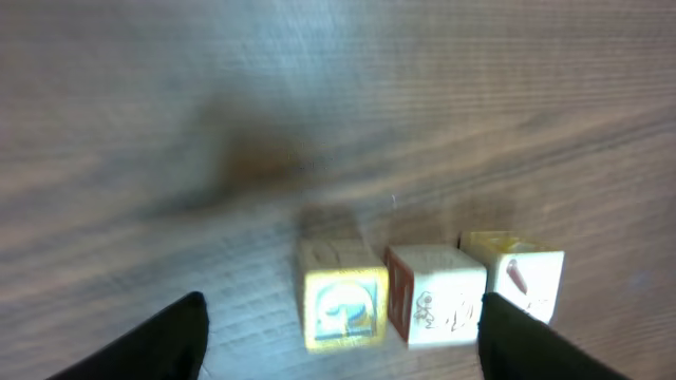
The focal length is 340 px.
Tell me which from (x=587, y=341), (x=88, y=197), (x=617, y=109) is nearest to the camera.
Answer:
(x=88, y=197)

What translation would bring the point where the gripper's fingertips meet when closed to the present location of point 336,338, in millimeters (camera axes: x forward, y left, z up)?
(26, 0, -19)

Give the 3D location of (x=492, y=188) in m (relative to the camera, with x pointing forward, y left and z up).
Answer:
(0.158, -0.071, 0.001)

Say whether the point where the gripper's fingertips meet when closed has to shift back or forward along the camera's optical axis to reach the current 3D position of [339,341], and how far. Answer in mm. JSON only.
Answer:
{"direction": "forward", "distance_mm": 27}

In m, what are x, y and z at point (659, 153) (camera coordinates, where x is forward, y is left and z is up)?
(0.176, -0.166, 0.019)

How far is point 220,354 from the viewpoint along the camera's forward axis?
145 millimetres

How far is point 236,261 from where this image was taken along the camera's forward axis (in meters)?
0.14

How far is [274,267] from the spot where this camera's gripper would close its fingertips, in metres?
0.05

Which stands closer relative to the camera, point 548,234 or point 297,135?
point 297,135

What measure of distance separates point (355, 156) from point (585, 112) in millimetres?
115

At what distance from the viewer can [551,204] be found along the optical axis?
16.7 centimetres

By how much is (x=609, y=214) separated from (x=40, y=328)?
261 millimetres

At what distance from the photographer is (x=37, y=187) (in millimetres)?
118

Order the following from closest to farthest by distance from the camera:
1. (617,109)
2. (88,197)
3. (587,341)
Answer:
(88,197) < (617,109) < (587,341)

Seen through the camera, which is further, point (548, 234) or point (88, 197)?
point (548, 234)

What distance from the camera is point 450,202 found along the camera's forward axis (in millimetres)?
155

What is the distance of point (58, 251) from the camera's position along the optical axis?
0.12m

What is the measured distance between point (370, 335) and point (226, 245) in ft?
0.21

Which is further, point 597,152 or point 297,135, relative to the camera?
point 597,152

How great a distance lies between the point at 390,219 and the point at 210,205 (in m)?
0.07

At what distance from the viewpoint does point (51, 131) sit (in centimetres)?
11.6

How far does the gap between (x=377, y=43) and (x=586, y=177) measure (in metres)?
0.12

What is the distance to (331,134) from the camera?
5.39 inches

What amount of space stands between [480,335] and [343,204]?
7.1cm

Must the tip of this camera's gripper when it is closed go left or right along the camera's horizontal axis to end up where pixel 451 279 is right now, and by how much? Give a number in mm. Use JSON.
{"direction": "right", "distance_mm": 42}

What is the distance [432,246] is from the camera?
154 millimetres

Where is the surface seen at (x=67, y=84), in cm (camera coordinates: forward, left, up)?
(11.4, 9.1, 3.6)
